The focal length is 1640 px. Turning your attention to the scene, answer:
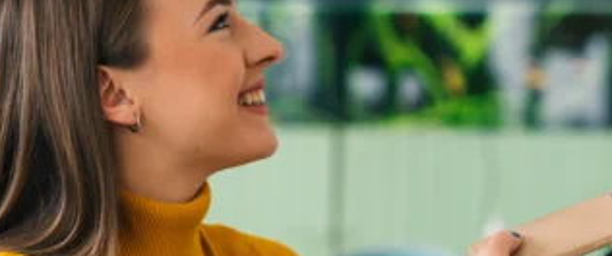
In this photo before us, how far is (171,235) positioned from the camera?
151cm

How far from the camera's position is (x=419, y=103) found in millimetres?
6401

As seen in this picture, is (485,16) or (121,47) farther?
(485,16)

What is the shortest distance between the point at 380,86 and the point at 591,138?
85 cm

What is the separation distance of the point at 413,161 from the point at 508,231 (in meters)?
5.08

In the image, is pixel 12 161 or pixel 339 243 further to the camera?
pixel 339 243

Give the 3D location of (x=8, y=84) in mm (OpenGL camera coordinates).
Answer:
(-261, 38, -1460)

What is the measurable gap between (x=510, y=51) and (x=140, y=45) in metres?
5.01

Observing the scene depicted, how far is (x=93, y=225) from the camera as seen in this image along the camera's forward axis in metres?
1.44

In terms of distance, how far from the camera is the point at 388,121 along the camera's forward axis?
642 cm

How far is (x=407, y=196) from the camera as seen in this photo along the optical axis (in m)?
6.40

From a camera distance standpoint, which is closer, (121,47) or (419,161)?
(121,47)

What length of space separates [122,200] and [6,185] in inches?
4.1

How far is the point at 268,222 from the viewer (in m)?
6.50

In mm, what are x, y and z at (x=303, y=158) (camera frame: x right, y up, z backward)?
(-11, -118, -6448)

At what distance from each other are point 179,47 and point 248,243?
11.4 inches

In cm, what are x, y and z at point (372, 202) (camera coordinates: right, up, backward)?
(26, -29, -643)

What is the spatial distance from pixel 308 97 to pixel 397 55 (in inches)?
15.3

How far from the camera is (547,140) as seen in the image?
20.8ft

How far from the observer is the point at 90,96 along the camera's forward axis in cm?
144

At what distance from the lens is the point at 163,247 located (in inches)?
59.0
